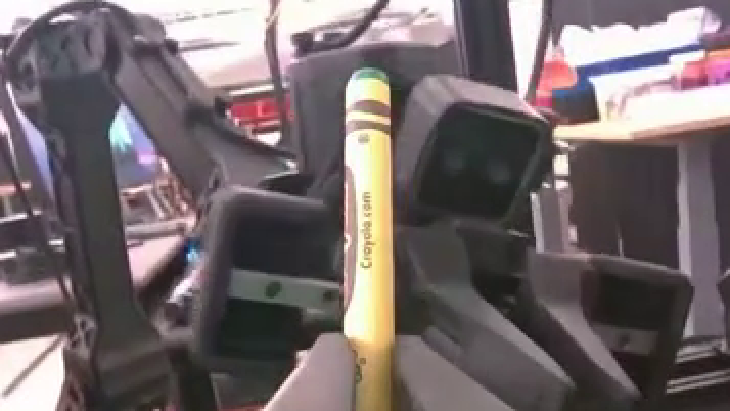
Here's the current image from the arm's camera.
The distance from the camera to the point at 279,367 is two hundred twenty millimetres.
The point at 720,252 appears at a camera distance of two thousand one hundred thirty-eight millimetres.
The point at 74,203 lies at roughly four hundred eighty-nine millimetres from the camera.
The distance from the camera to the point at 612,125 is two thousand ninety-two millimetres.
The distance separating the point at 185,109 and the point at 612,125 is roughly one thousand nine hundred millimetres.
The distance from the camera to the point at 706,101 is one thousand nine hundred ninety millimetres.
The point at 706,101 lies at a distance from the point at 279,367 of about two thousand sixty-one millimetres.
